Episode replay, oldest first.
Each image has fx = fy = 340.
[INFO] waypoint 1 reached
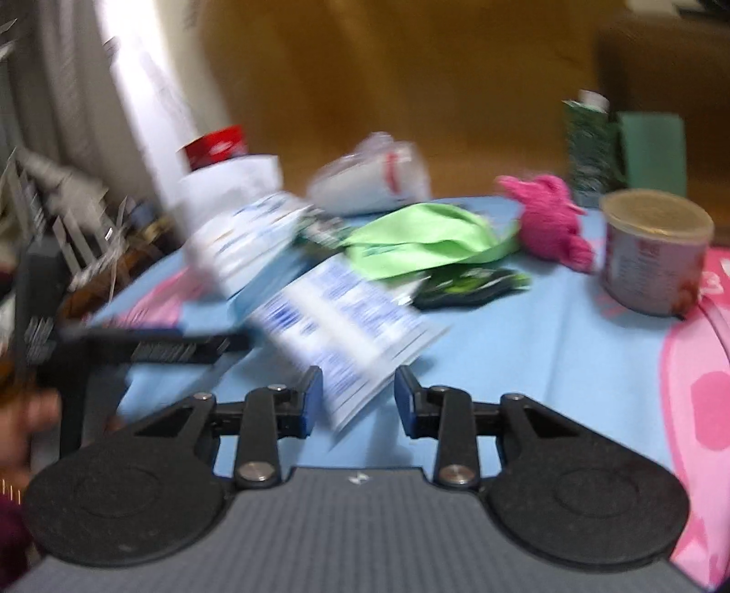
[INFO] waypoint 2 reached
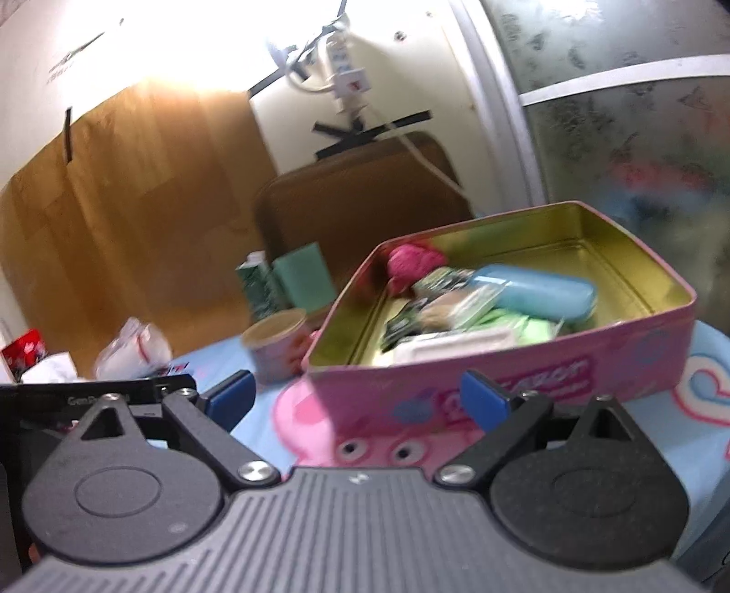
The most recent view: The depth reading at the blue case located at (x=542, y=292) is 29.1 centimetres.
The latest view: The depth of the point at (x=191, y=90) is 49.1 centimetres.
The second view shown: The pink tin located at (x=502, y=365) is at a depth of 19.3 centimetres.
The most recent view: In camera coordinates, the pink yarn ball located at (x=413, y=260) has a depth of 45.5 centimetres.
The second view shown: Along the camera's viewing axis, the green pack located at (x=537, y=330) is 26.4 centimetres out.
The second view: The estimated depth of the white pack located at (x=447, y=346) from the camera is 26.9 centimetres.
